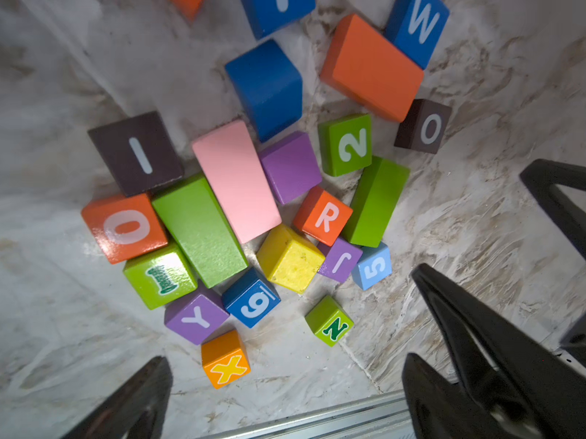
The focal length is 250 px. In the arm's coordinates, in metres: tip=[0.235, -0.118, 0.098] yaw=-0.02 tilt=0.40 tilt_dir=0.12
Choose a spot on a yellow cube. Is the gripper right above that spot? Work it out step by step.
Yellow cube: at (290, 260)
Spot straight below the gripper: (242, 269)
Offset right in the picture: about 0.026 m
Offset up in the picture: about 0.009 m
Picture right, in the arm's axes = (cos(yaw), sin(yaw)) = (cos(-0.02), sin(-0.02)) = (1.000, -0.020)
Picture up, in the arm's axes = (-sin(yaw), cos(yaw)) = (0.020, 1.000)
Move = offset right * picture right + offset up * picture up = 0.026 * (1.000, -0.020) + 0.009 * (0.020, 1.000) = (0.026, 0.008) m
Target = tip + move = (0.235, -0.118) + (0.026, 0.008) = (0.261, -0.110) m
Length of the move = sqrt(0.026^2 + 0.008^2) = 0.027 m
Lined up (within 0.02 m)? 0.027 >= 0.02, so no
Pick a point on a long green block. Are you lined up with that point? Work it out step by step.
Long green block: at (375, 201)
Spot straight below the gripper: (242, 269)
Offset right in the picture: about 0.097 m
Offset up in the picture: about 0.030 m
Picture right, in the arm's axes = (cos(yaw), sin(yaw)) = (cos(-0.02), sin(-0.02)) = (1.000, -0.020)
Picture up, in the arm's axes = (-sin(yaw), cos(yaw)) = (0.020, 1.000)
Move = offset right * picture right + offset up * picture up = 0.097 * (1.000, -0.020) + 0.030 * (0.020, 1.000) = (0.098, 0.028) m
Target = tip + move = (0.235, -0.118) + (0.098, 0.028) = (0.333, -0.090) m
Length of the move = sqrt(0.098^2 + 0.028^2) = 0.102 m
Lined up (within 0.02 m)? 0.102 >= 0.02, so no
